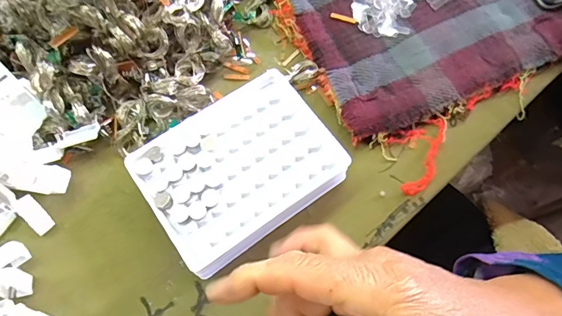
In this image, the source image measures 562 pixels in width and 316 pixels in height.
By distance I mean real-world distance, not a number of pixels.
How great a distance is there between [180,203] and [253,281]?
0.11 m

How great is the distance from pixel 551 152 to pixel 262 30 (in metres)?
1.09

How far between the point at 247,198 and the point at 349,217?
81 millimetres

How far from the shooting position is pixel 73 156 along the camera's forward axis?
31.6 cm

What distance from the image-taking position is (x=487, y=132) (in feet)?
1.11

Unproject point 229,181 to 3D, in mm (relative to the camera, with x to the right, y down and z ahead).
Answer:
(-35, 17, 285)

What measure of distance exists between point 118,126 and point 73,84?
50mm

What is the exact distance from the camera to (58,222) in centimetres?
29.8

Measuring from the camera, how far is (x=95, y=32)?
0.31 meters

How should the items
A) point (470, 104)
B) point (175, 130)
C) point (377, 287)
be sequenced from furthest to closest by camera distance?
point (470, 104) > point (175, 130) > point (377, 287)

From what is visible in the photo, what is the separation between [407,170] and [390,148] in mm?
22

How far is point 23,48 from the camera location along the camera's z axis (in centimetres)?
30.1

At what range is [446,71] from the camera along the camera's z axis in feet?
1.11

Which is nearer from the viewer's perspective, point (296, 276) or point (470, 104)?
point (296, 276)

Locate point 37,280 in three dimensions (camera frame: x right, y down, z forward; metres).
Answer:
(-0.167, 0.084, 0.283)

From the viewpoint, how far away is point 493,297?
0.20 metres

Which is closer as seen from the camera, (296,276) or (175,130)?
(296,276)

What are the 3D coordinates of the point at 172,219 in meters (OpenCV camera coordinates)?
(-0.071, 0.040, 0.272)

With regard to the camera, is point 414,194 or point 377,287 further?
point 414,194

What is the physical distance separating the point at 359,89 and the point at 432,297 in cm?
19.4

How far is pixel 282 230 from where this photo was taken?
0.30m

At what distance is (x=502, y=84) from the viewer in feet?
1.12

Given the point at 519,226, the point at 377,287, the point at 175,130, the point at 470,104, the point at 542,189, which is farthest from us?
the point at 542,189
